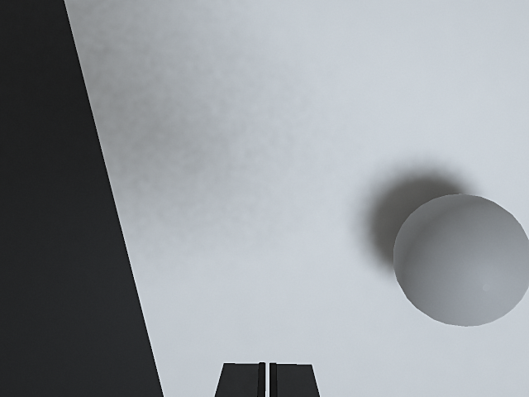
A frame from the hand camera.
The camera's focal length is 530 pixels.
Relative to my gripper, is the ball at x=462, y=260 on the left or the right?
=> right
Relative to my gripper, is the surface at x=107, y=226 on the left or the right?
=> left
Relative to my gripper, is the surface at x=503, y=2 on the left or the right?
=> right
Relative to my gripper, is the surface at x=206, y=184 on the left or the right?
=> left
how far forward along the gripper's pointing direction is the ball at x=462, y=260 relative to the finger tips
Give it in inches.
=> approximately 1.7 inches
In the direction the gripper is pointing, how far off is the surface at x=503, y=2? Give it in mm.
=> approximately 81 millimetres
